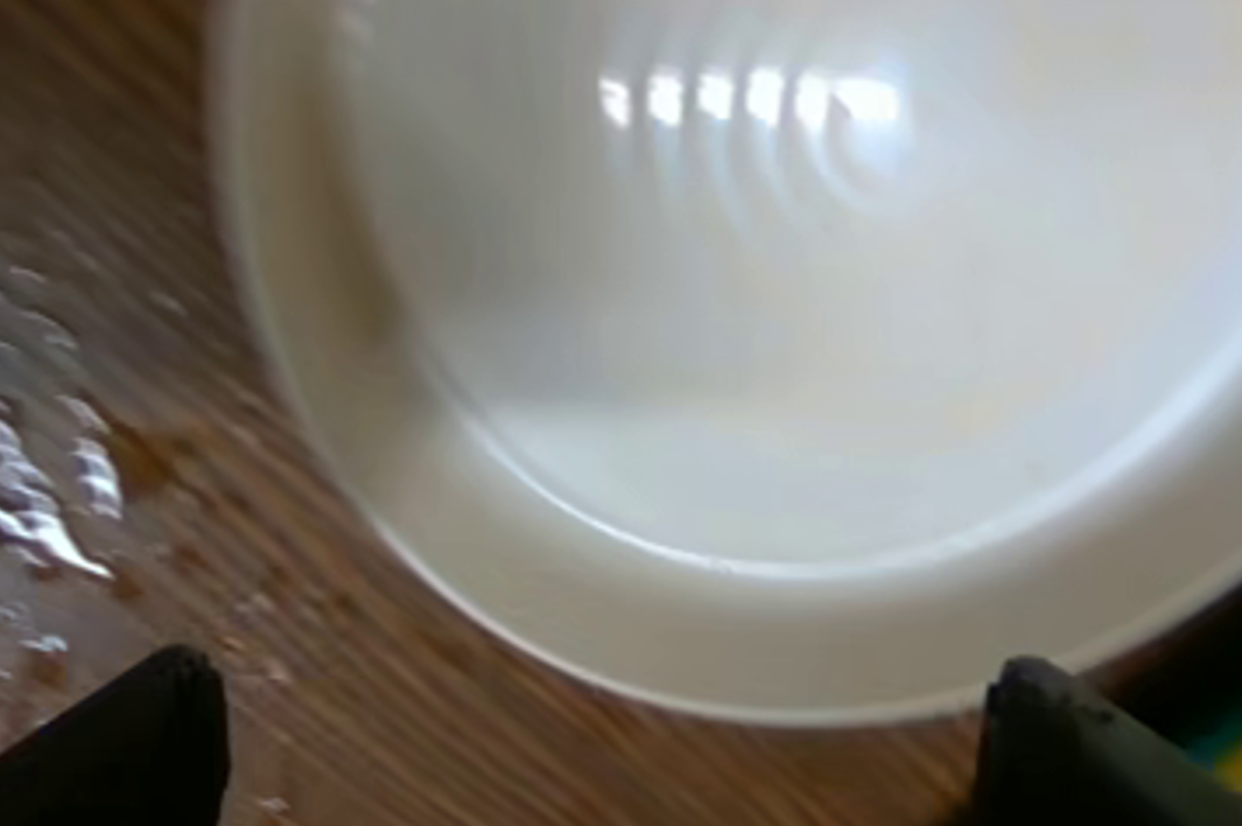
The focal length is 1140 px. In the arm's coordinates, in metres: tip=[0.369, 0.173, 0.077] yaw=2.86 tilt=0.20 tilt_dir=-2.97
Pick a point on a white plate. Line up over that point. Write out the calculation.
White plate: pixel (904, 54)
Spot straight below the gripper: (500, 336)
Offset right in the image ≈ 0.060 m
Offset up in the image ≈ 0.040 m
Image right, in the arm's axes = (cos(yaw), sin(yaw)) = (cos(2.86), sin(2.86)) = (-0.961, 0.278)
Image up, in the arm's axes = (-sin(yaw), cos(yaw)) = (-0.278, -0.961)
Move = offset right · image right + offset up · image up = 0.060 · (-0.961, 0.278) + 0.040 · (-0.278, -0.961) = (-0.069, -0.022) m
Target = tip + move = (0.369, 0.173) + (-0.069, -0.022) = (0.300, 0.151) m
Distance to move = √((-0.069)² + (-0.022)²) = 0.072 m
Lined up before the move (within 0.02 m)? 0.072 ≥ 0.02, so no
